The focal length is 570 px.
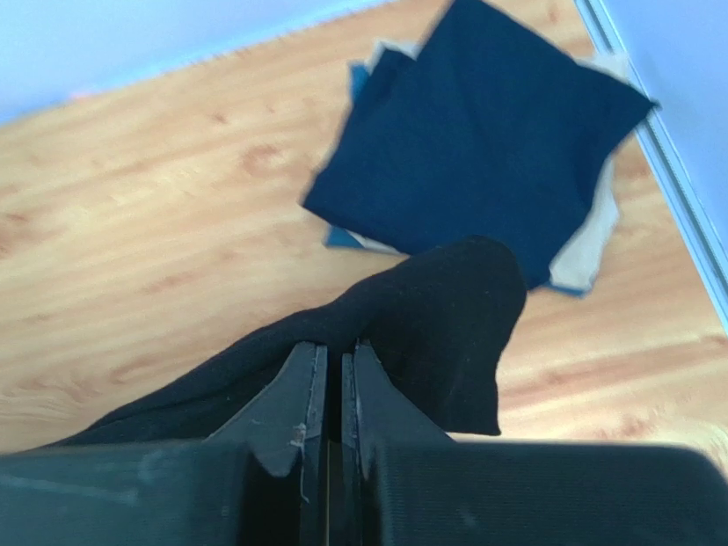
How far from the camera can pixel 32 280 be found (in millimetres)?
594

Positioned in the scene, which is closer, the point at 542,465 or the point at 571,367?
the point at 542,465

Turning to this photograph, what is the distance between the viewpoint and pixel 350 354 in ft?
0.415

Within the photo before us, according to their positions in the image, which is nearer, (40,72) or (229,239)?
(229,239)

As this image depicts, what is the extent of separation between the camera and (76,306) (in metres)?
0.576

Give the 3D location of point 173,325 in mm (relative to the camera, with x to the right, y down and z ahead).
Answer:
(-190, 52, 555)

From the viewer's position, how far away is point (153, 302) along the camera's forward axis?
566 mm

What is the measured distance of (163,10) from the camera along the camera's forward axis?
59.1 cm

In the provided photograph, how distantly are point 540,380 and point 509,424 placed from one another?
4.7cm

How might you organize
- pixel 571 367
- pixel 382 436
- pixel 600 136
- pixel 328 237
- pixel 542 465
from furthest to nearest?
1. pixel 328 237
2. pixel 571 367
3. pixel 600 136
4. pixel 382 436
5. pixel 542 465

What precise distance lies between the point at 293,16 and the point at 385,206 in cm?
30.4

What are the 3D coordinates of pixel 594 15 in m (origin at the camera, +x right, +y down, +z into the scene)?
(0.251, -0.281, 0.629)

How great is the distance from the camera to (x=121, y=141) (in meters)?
0.633

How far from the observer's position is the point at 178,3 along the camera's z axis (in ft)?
1.924

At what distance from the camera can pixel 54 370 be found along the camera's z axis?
0.558m

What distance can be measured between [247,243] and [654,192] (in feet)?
1.281

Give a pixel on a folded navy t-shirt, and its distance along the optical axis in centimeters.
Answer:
(471,132), 47.5 centimeters

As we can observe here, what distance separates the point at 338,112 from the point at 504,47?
18.7cm
